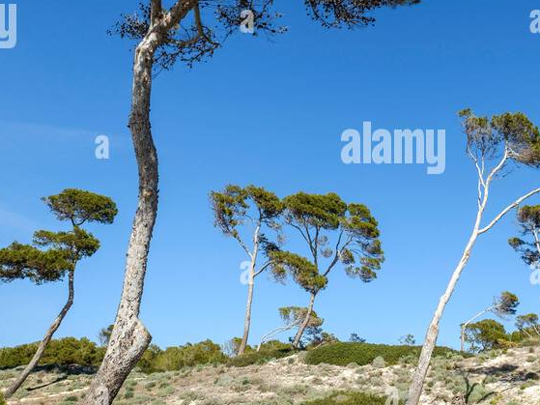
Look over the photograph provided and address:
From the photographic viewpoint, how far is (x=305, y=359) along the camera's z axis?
28.1 meters

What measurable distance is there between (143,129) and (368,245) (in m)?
26.3

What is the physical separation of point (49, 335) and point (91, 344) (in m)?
10.7

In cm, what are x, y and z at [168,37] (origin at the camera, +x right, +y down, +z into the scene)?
(-194, -345, 1146)

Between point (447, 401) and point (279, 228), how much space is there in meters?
18.3

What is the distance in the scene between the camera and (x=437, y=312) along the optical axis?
16.5 meters

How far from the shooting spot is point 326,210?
34.2m

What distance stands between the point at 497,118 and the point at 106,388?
15.5 m

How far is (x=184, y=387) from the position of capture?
24.8 meters

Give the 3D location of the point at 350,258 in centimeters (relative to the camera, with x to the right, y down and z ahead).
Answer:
(584, 392, 3531)

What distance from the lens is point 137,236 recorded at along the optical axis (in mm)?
10113

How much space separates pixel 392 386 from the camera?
71.8 ft

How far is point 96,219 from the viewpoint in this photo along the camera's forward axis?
102ft

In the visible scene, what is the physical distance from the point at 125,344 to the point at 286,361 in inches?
791

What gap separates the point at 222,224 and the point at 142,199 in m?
25.3

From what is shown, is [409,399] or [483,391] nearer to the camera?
[409,399]

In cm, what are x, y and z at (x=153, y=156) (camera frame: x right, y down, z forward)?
(-200, -87, 1032)

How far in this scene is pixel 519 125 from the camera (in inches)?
695

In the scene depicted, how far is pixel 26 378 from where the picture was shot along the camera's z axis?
103ft
